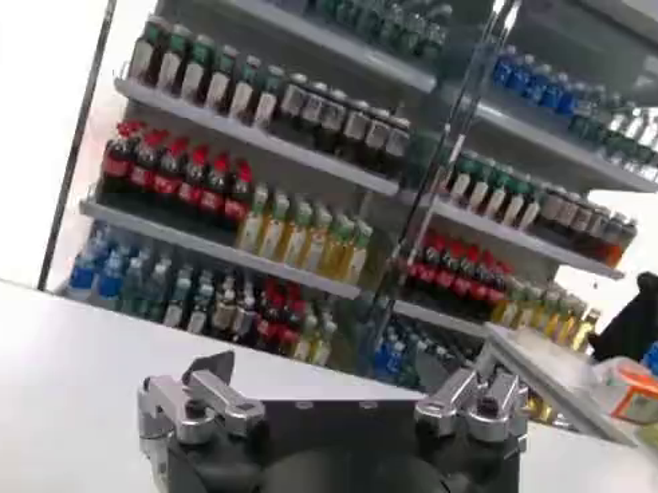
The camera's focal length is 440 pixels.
The range from the camera to point (99, 259) is 1.31 m.
Point (312, 338) lies at roughly 1.48 m from the camera.
The depth of point (278, 117) is 1.35 m.
Between point (422, 324) and point (182, 205), the one closer to the camera is point (182, 205).
The distance between the camera and point (101, 117) comes out to 1.50 m.
The straight-line distance between point (278, 117) and point (312, 338) is 0.72 m.
From the lens, point (654, 47) is about 1.53 m away.
